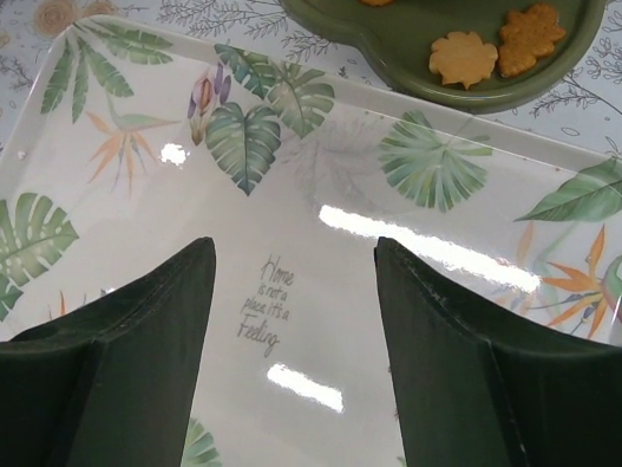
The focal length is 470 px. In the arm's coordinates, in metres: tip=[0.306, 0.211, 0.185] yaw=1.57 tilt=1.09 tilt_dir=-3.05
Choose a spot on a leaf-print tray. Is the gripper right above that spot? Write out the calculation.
Leaf-print tray: pixel (155, 141)
Spot straight below the gripper: (343, 269)
Gap right in the picture ≈ -0.138 m
Gap up in the picture ≈ 0.095 m
Picture right, in the arm's axes = (cos(yaw), sin(yaw)) = (cos(1.57), sin(1.57)) = (0.001, 1.000)
Picture up, in the arm's axes = (-sin(yaw), cos(yaw)) = (-1.000, 0.001)
Move = gap right × picture right + gap up × picture up = -0.138 × (0.001, 1.000) + 0.095 × (-1.000, 0.001) = (-0.095, -0.138) m
New position = tip + move = (0.306, 0.211) + (-0.095, -0.138) = (0.211, 0.073) m
Length of the move = √((-0.095)² + (-0.138)²) = 0.168 m
Lined up (within 0.02 m)? 0.168 ≥ 0.02, so no
